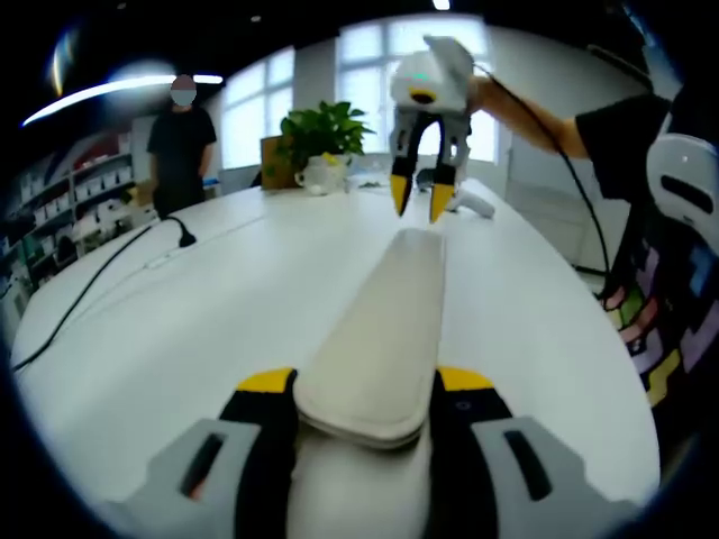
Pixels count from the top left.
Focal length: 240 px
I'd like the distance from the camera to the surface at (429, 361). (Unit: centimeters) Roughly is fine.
10 centimeters
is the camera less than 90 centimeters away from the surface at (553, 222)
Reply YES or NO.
NO
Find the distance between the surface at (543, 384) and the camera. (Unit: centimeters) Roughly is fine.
10 centimeters
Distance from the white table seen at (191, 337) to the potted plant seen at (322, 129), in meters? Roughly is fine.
0.87 meters
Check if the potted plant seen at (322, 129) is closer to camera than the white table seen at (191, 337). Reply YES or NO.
NO
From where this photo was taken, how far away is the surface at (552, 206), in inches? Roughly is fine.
70 inches
